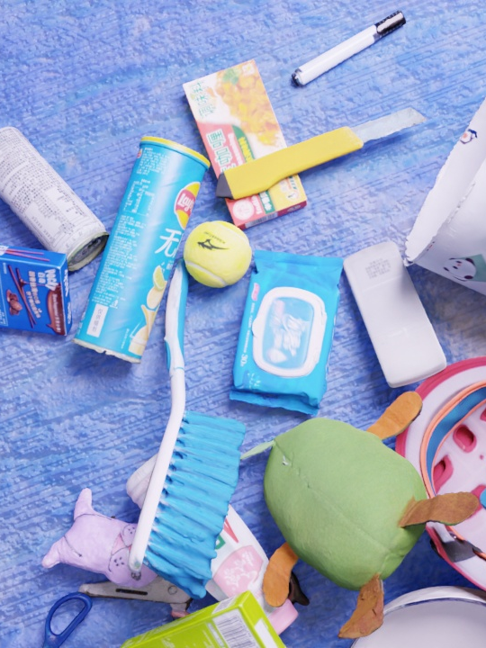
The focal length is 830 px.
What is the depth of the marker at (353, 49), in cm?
84.0
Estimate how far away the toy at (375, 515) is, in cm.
71.6
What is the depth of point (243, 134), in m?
0.82
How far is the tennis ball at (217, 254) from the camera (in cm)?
80.3
